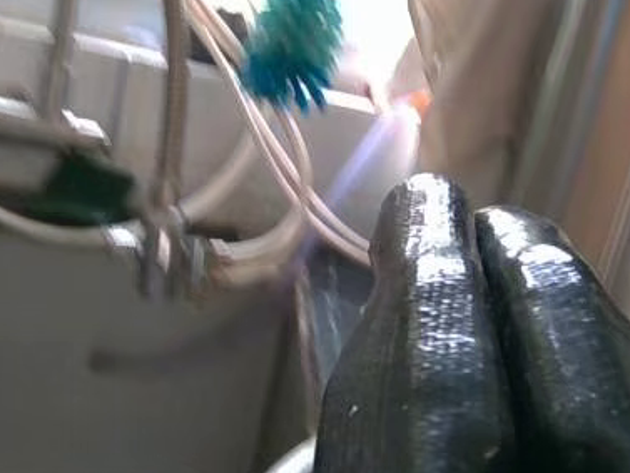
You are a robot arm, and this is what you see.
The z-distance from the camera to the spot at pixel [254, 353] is 53.6 centimetres.
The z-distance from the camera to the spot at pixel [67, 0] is 47.9 centimetres.
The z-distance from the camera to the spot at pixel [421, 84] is 52.3 centimetres.
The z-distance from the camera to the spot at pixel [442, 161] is 43.9 centimetres.
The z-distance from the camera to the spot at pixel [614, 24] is 33.0 centimetres.
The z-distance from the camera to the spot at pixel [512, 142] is 40.3 centimetres.
